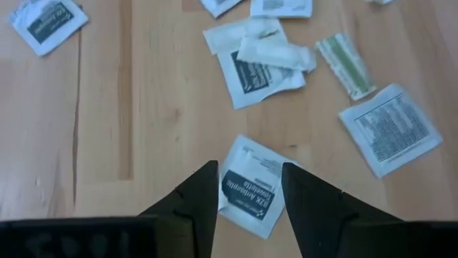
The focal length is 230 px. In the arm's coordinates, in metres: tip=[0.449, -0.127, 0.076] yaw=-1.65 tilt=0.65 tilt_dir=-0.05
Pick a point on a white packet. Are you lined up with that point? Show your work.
White packet: at (393, 132)
Going straight down, the gripper lands at: (248, 181)
Error right in the picture ~ 0.104 m
Error up in the picture ~ 0.032 m
Picture right, in the arm's axes = (cos(yaw), sin(yaw)) = (cos(-1.65), sin(-1.65)) = (-0.079, -0.997)
Picture up, in the arm's axes = (-sin(yaw), cos(yaw)) = (0.997, -0.079)
Move = error right * picture right + error up * picture up = 0.104 * (-0.079, -0.997) + 0.032 * (0.997, -0.079) = (0.024, -0.106) m
New position = tip + move = (0.449, -0.127) + (0.024, -0.106) = (0.473, -0.233) m
Distance to move = sqrt(0.024**2 + (-0.106)**2) = 0.109 m
Lined up (within 0.02 m)? 0.109 >= 0.02, so no
